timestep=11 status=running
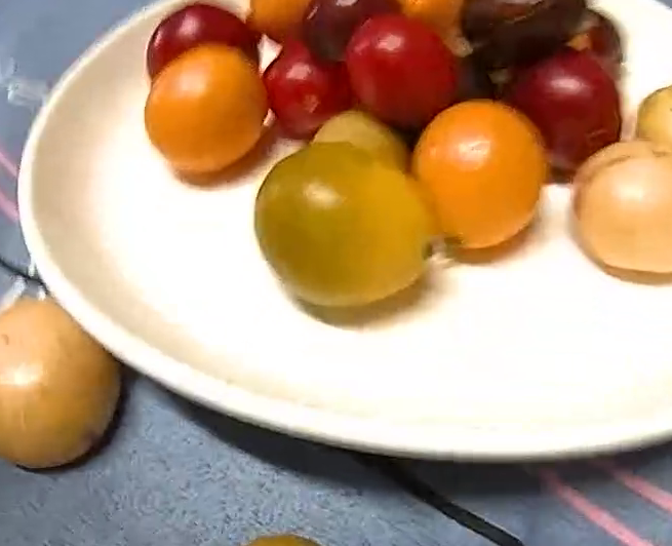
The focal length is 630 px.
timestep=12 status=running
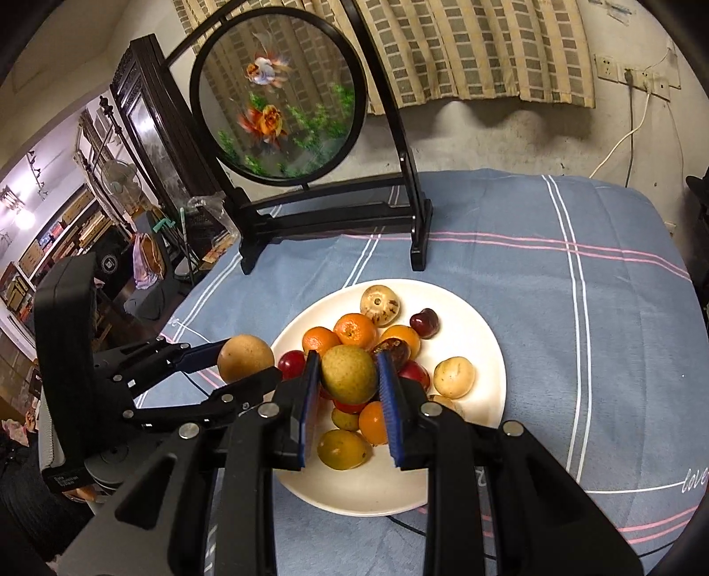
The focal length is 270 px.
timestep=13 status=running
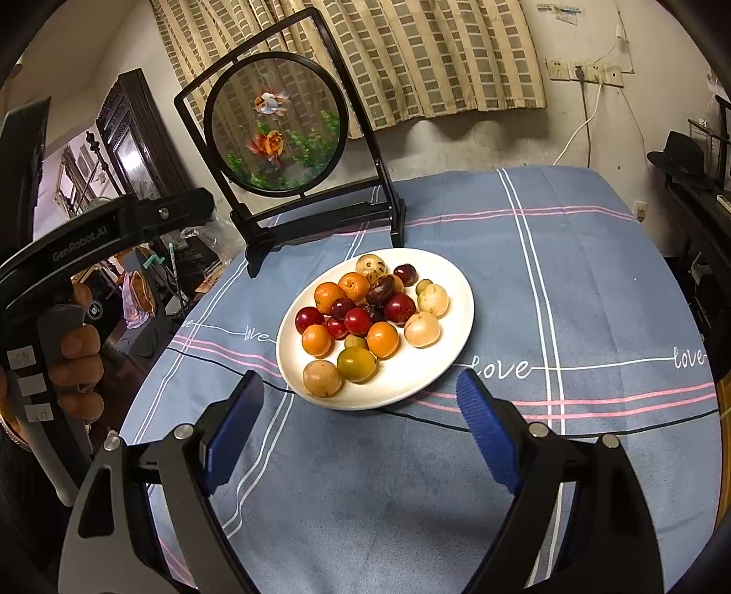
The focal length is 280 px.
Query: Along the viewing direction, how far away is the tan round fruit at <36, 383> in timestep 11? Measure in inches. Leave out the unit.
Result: 5.2
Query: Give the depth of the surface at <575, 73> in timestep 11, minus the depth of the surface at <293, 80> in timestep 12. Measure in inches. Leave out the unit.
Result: -4.2
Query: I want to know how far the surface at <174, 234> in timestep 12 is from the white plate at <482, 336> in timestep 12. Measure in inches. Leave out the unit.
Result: 84.1
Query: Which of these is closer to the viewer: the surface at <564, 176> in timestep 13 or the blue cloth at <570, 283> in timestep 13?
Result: blue cloth at <570, 283> in timestep 13
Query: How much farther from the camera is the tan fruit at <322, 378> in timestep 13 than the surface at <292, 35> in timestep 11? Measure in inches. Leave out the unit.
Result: 3.5
